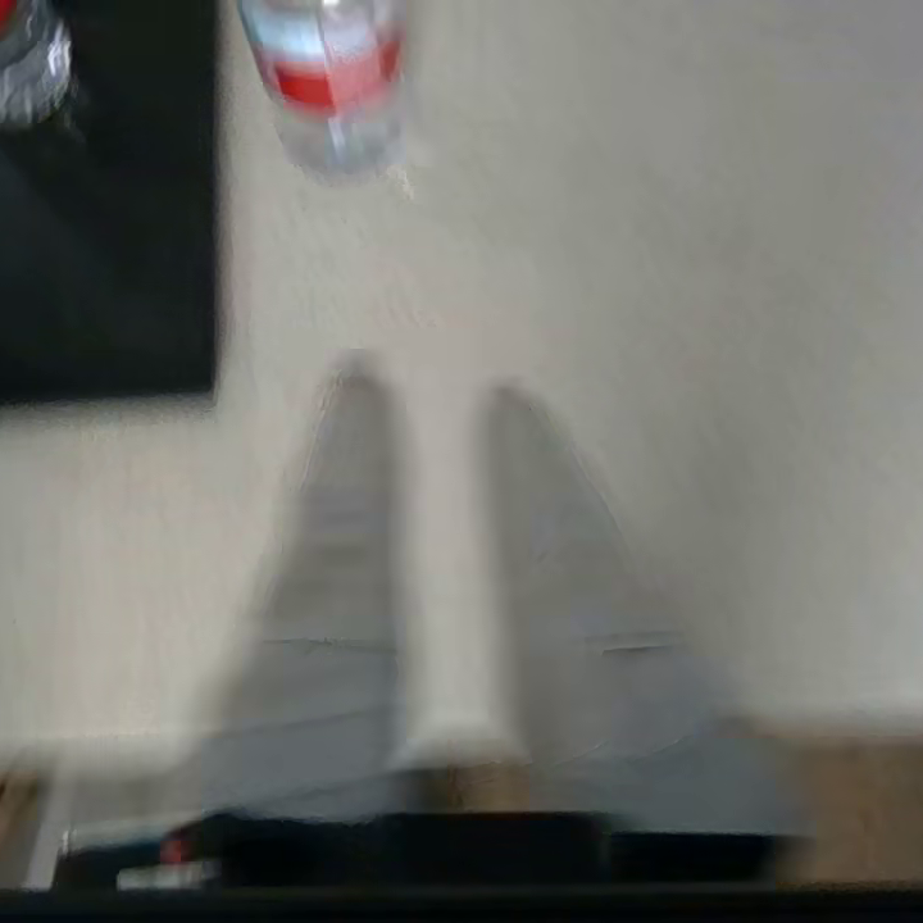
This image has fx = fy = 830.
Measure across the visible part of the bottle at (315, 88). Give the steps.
Real size ≈ 5.6 cm
Opposite edges: (268, 88), (400, 88)
Size in the image = 400 - 268 = 132 px
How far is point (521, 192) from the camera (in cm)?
37.9
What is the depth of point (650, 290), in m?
0.366
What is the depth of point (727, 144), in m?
0.380
